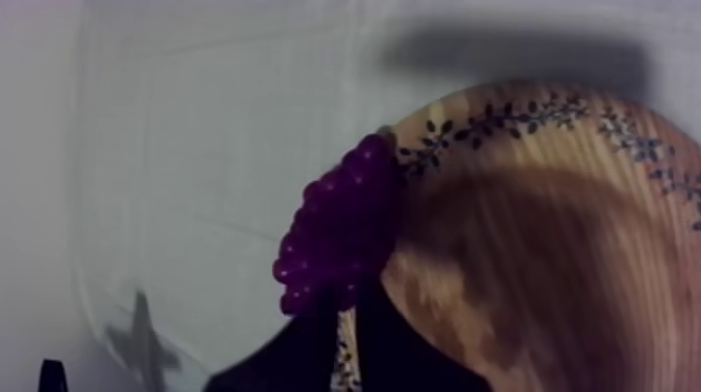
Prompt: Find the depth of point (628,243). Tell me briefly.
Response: The depth is 186 millimeters.

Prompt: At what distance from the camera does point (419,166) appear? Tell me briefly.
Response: Close to 241 millimeters.

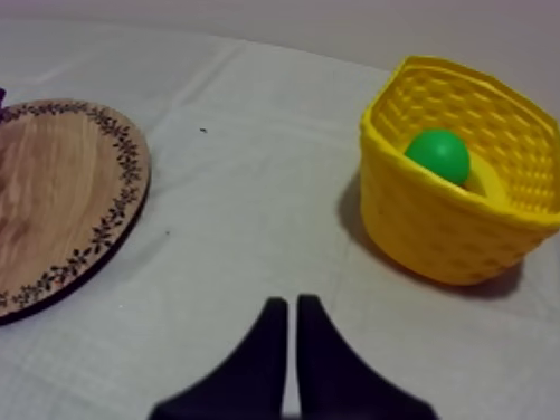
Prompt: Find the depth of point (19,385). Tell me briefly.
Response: The depth is 242 millimeters.

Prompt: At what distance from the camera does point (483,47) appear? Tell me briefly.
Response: Close to 546 millimeters.

